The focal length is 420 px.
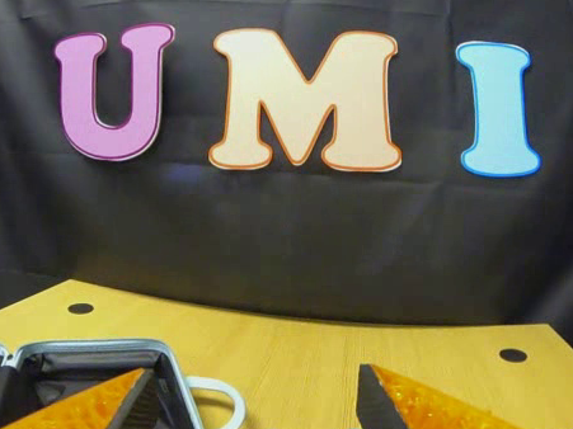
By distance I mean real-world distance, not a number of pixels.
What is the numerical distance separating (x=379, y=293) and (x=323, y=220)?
0.204 meters

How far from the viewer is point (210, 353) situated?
0.655 metres

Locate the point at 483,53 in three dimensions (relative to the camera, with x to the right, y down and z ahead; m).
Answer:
(0.419, -0.374, 0.719)

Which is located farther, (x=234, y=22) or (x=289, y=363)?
(x=234, y=22)

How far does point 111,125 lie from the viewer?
77.5cm

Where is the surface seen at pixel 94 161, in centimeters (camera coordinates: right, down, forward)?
(-40.7, -12.5, 78.9)

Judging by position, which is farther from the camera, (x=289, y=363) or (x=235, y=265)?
(x=235, y=265)

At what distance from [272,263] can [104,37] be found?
66.5 centimetres

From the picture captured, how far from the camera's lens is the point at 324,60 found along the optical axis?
29.48 inches

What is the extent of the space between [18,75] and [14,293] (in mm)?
638

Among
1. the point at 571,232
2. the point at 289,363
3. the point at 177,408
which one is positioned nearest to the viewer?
the point at 177,408

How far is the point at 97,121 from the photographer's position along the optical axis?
2.521 feet

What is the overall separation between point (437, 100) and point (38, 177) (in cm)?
89.1

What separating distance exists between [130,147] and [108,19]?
35.3 cm

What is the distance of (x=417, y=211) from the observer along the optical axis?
0.749 meters

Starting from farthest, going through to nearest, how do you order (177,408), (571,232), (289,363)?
(571,232), (289,363), (177,408)

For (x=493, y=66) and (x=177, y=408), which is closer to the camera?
(x=177, y=408)

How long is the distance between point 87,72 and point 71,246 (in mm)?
453

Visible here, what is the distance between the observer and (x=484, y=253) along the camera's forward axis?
750 millimetres

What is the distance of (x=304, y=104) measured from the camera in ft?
2.458

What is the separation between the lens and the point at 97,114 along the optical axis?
77.4 cm

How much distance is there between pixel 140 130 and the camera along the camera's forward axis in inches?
30.00

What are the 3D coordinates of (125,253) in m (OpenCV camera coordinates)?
(-0.347, 0.098, 0.826)
